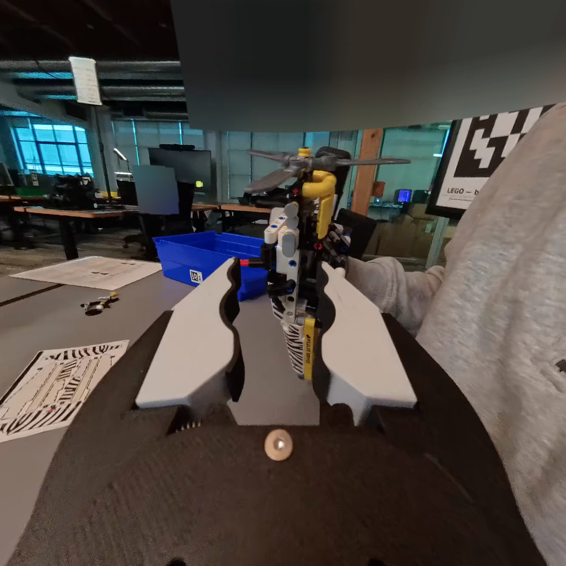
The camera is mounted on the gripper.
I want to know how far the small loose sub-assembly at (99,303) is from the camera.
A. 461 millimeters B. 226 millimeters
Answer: A.
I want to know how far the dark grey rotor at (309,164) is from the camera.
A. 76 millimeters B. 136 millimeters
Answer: B.
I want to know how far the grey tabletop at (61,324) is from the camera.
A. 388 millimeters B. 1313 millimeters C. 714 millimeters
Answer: A.
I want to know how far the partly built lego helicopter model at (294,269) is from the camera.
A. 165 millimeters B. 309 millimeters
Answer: A.
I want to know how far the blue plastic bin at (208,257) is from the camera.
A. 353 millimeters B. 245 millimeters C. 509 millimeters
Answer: C.
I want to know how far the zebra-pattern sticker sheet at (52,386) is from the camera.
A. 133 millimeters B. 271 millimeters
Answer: B.
